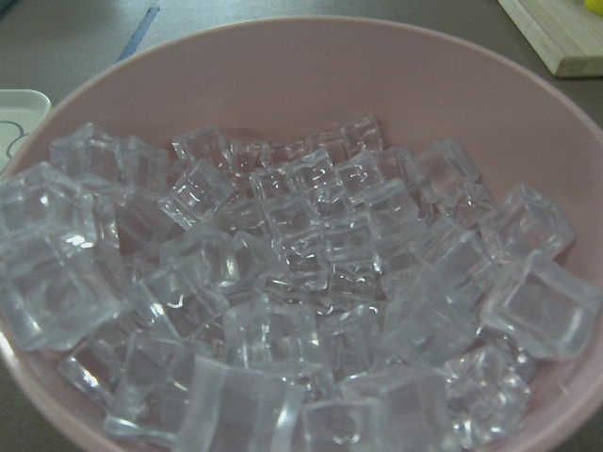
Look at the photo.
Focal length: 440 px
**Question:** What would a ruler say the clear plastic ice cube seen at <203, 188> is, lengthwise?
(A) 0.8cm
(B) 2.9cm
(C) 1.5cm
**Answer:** (B) 2.9cm

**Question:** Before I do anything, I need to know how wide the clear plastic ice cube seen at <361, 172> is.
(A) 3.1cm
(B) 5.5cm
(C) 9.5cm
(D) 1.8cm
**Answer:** (D) 1.8cm

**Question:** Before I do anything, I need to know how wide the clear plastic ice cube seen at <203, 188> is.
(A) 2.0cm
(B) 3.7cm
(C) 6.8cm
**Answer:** (A) 2.0cm

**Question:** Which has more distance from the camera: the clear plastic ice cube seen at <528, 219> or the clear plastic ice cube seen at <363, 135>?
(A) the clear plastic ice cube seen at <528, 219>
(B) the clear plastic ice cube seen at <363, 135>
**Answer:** (B) the clear plastic ice cube seen at <363, 135>

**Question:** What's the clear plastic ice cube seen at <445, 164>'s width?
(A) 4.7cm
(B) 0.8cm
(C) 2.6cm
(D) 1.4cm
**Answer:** (C) 2.6cm

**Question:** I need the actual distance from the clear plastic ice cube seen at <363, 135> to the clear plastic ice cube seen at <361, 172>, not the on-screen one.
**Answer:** 2.9cm

